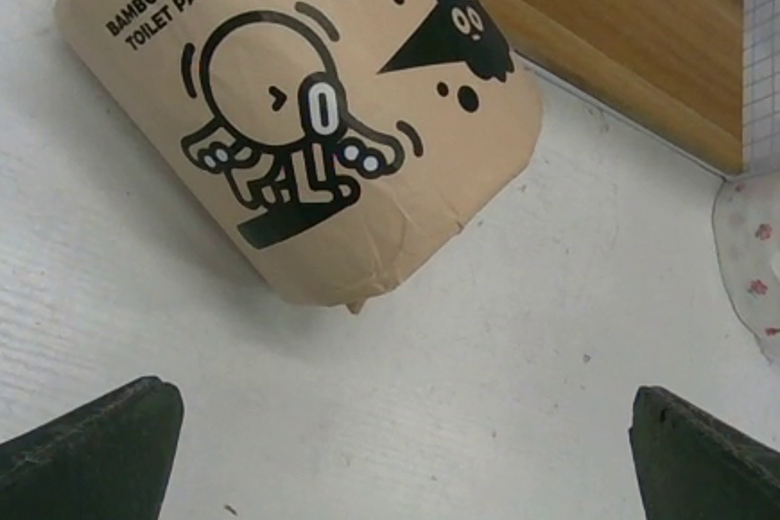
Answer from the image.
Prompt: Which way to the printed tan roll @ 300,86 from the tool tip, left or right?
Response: Left.

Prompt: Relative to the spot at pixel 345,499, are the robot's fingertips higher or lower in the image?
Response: Higher.

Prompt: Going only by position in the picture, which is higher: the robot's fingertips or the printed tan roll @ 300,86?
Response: The printed tan roll @ 300,86.

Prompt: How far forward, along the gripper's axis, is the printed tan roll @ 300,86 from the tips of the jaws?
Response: 8.5 centimetres.

